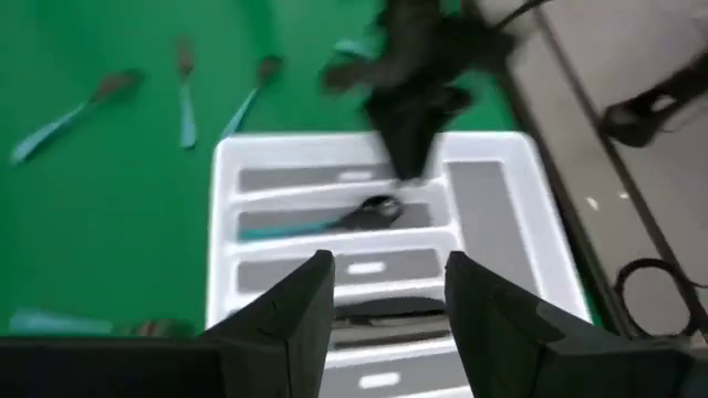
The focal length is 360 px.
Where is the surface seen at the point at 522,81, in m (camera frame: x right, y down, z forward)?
(0.826, -0.594, 1.761)

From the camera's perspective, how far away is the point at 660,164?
1682mm

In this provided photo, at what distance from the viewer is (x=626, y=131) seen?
165.7 centimetres

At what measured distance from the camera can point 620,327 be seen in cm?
41.3

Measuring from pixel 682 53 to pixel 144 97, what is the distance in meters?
2.72

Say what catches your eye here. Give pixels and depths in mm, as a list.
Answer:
- spoon (360,220): 417 mm

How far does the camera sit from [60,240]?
1.225ft

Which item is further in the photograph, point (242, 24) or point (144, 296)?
point (242, 24)

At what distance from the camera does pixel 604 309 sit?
1.387ft

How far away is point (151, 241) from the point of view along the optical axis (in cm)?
38.7

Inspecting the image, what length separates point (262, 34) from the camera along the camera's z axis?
518 millimetres

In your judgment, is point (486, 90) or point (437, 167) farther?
point (486, 90)

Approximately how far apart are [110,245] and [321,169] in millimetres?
246

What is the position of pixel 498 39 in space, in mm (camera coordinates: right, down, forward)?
(102, -116, 254)

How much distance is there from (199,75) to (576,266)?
550 mm

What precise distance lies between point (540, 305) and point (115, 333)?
40.3 centimetres

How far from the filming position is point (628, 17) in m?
2.08

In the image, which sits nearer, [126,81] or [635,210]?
[126,81]
